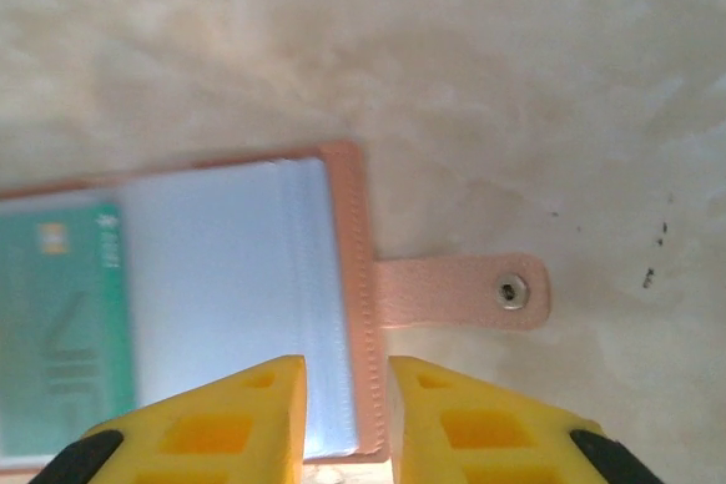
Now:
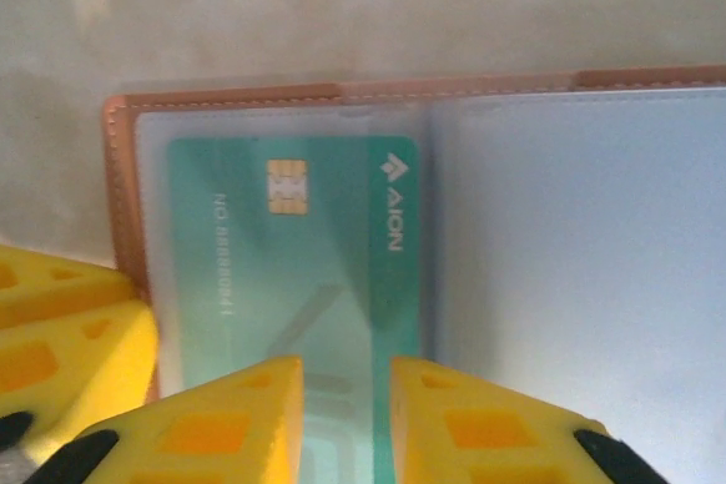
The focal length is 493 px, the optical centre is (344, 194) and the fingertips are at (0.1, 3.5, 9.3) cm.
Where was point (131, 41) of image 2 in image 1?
out of view
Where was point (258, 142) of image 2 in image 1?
[36, 215]
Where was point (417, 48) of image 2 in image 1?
[116, 155]
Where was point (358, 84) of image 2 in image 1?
[88, 178]
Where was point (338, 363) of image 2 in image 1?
[87, 340]
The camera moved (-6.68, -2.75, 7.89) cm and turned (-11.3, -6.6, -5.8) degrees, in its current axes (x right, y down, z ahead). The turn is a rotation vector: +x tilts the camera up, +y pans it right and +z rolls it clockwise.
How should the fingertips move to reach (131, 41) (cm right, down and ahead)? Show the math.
Match in image 1: out of view, so can't triangulate
Depth by eye ≈ 11.5 cm
Right of the camera = (x - centre x) * depth / focal length = (131 - 344) * 11.5 / 493 = -5.0 cm
Down from the camera = (y - centre y) * depth / focal length = (41 - 194) * 11.5 / 493 = -3.6 cm
Offset = (right, down, depth) - fingertips = (-5.0, -3.6, 11.5) - (0.1, 3.5, 9.3) = (-5.1, -7.1, 2.2) cm
Is that point where the fingertips would close? no
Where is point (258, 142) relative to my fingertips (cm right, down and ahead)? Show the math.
Match in image 1: (36, 215)
Lens distortion: small
Without the rotation = (36, 215) rotated by (11.3, 6.6, 5.8) degrees = (110, 92)
Shift in x = 110 - 258 = -148 px
Pixels from centre = 110 - 344 = -234 px
Depth = (focal length * move right - pixels from centre * move ahead) / shift = (493 * (-6.68) - (-234) * 7.89) / (-148) = (-3293.24 - (-1846.26)) / (-148) = -1446.98 / (-148) = 9.8 cm
Right of the camera = (x - centre x) * depth / focal length = (258 - 344) * 9.8 / 493 = -1.7 cm
Down from the camera = (y - centre y) * depth / focal length = (142 - 194) * 9.8 / 493 = -1.0 cm
Offset = (right, down, depth) - fingertips = (-1.7, -1.0, 9.8) - (0.1, 3.5, 9.3) = (-1.8, -4.5, 0.5) cm
Is that point where the fingertips would close? no
